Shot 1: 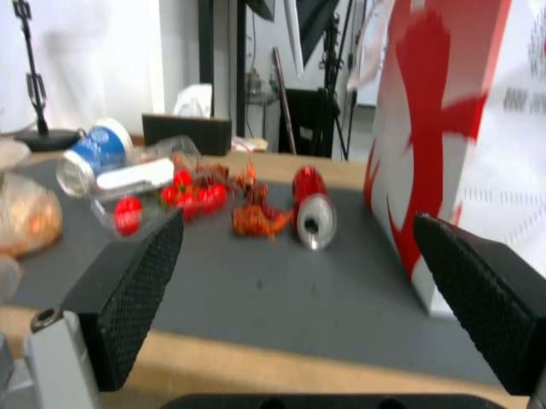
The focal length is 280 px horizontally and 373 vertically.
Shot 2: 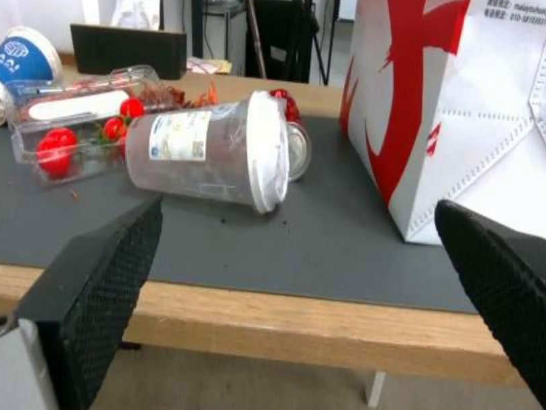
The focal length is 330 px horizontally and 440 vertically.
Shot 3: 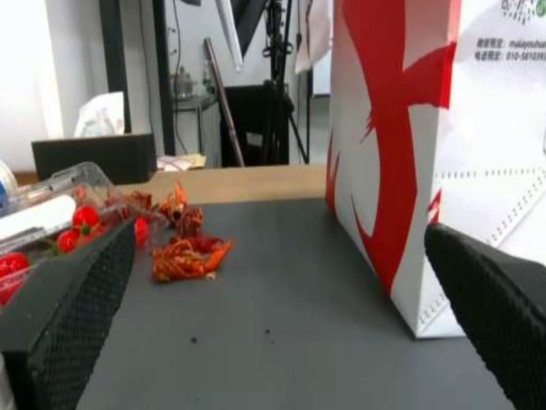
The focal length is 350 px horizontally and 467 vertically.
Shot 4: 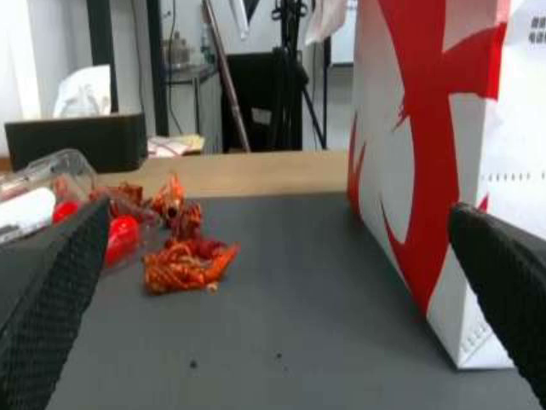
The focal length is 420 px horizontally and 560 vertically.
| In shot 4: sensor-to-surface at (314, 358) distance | 11.6 inches. |
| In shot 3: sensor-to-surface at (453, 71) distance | 9.1 inches. |
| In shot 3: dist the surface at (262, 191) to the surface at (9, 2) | 25.1 inches. |
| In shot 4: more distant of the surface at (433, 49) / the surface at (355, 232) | The surface at (355, 232). |
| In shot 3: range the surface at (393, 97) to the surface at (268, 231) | 8.9 inches. |
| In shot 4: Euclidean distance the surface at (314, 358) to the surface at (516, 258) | 8.3 inches. |
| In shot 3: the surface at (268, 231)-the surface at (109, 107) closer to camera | The surface at (268, 231). |
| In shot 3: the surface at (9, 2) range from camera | 27.8 inches. |
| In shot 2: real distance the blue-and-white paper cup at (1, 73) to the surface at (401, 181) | 20.7 inches. |
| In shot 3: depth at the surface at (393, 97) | 11.5 inches. |
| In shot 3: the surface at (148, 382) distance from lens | 9.4 inches. |
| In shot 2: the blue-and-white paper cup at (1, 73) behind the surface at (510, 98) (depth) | 6.9 inches. |
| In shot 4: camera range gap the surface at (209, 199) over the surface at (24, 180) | 3.5 inches. |
